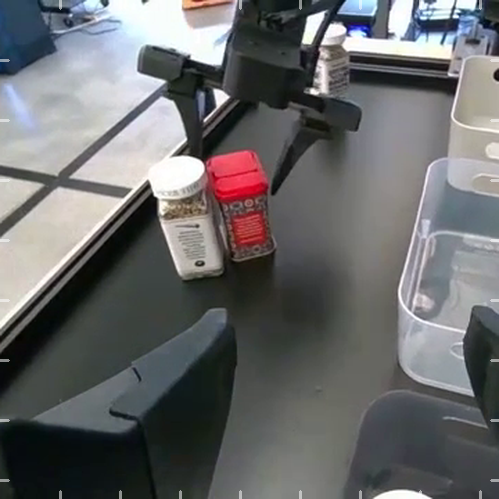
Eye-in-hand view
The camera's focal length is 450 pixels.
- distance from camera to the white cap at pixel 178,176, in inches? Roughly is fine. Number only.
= 15
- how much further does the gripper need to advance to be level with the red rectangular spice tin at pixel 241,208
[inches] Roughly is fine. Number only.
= 12
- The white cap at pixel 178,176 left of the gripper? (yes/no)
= Yes.
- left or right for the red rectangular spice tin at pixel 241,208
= left
